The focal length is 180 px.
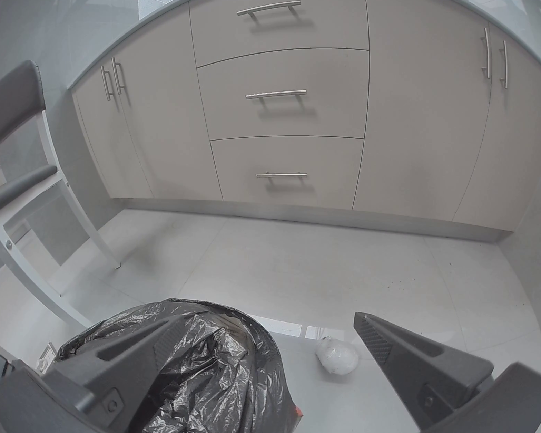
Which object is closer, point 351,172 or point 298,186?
point 351,172

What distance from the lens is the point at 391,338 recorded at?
5.6 cm

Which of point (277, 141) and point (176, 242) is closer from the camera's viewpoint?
point (277, 141)

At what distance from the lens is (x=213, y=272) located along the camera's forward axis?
0.524 meters

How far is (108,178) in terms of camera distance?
29.57 inches

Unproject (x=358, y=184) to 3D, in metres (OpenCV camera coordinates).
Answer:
(0.261, -0.096, 0.500)

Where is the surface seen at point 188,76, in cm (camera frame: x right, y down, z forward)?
(-23.7, -41.7, 42.2)

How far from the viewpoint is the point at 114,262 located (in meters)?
0.528

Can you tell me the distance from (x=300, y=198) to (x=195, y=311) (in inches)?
18.65

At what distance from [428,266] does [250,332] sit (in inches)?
24.45

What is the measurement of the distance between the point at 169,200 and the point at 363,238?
0.877m

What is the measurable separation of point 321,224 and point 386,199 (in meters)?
0.259

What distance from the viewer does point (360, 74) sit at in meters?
0.338

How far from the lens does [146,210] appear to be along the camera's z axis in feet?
2.950

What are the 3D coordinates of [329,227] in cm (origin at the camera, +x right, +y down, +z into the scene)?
(22.5, 3.9, 66.9)

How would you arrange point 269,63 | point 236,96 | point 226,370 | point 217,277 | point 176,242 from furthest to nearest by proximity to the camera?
point 176,242 → point 217,277 → point 236,96 → point 269,63 → point 226,370

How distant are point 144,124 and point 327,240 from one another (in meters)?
0.794

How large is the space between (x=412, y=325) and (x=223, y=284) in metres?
0.524

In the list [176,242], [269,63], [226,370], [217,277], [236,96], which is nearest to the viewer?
[226,370]

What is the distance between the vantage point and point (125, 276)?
51.4cm

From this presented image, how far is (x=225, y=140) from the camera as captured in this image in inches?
20.61

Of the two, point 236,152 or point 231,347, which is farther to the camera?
point 236,152

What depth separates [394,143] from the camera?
16.01 inches
